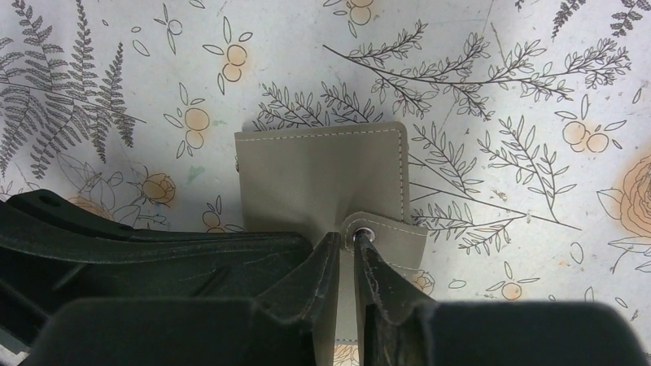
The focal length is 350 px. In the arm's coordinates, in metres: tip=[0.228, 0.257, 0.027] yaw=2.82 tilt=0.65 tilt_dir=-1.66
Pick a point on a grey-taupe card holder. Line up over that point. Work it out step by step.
Grey-taupe card holder: pixel (324, 183)
Where the gripper would land: (348, 238)
Gap right in the image ~ -0.011 m
Gap up in the image ~ 0.024 m
Image right, in the arm's axes = (cos(yaw), sin(yaw)) = (cos(2.82), sin(2.82)) = (-0.949, 0.316)
Image up, in the arm's axes = (-sin(yaw), cos(yaw)) = (-0.316, -0.949)
Move = gap right * image right + gap up * image up = -0.011 * (-0.949, 0.316) + 0.024 * (-0.316, -0.949) = (0.003, -0.026) m
Target = tip + move = (0.228, 0.257) + (0.003, -0.026) = (0.231, 0.231) m
Distance to move = sqrt(0.003**2 + (-0.026)**2) = 0.026 m
Lined up to begin with (within 0.02 m)? 0.026 >= 0.02, so no
